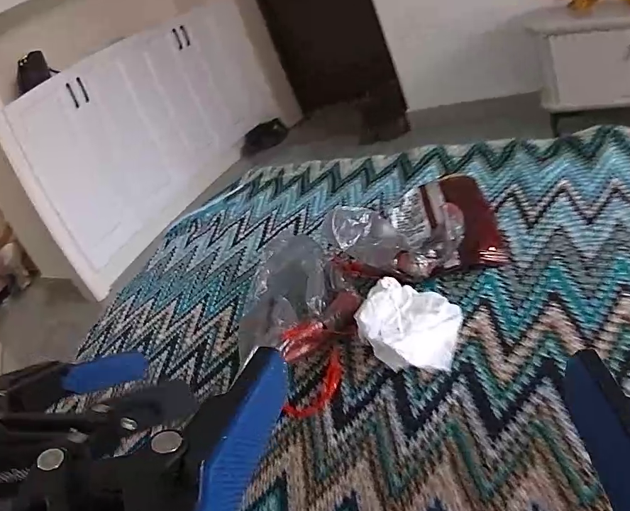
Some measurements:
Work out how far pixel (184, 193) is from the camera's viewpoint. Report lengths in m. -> 2.264 meters, roughly.
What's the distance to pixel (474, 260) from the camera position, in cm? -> Around 27.5 centimeters.
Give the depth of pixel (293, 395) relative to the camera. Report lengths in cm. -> Roughly 26.6 centimeters from the viewpoint.
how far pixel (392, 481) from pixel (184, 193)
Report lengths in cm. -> Around 224.3 centimeters.
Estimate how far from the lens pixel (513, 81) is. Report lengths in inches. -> About 56.4 inches.
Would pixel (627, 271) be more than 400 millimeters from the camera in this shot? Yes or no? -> no
